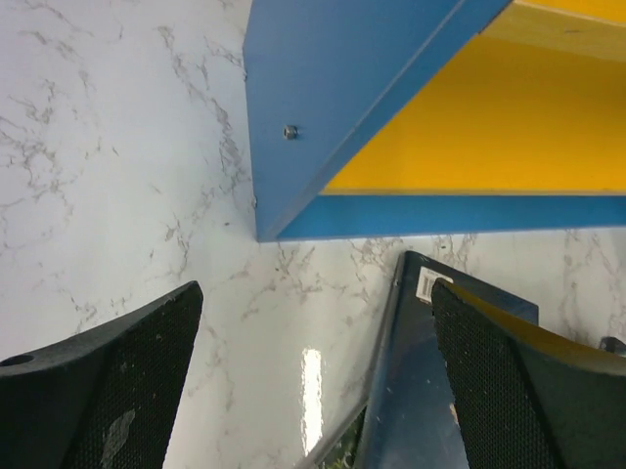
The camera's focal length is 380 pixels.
Which is the far one, the spot at pixel (363, 59) or the spot at pixel (18, 254)? spot at pixel (18, 254)
Is the spot at pixel (351, 246) nearer the camera than the spot at pixel (100, 213), or is it the reverse? spot at pixel (100, 213)
How far away does the spot at pixel (409, 263) sit from the point where this was shot, in m? Digits only. 0.364
So how far away from us is the spot at pixel (378, 277) in this picture, in m? Digits only. 0.371
Based on this photo, what's the distance between the spot at pixel (378, 277) and the spot at pixel (363, 59), in m? Digits only. 0.257
Report the depth value at the spot at pixel (53, 165). Give it in m. Digits only. 0.302
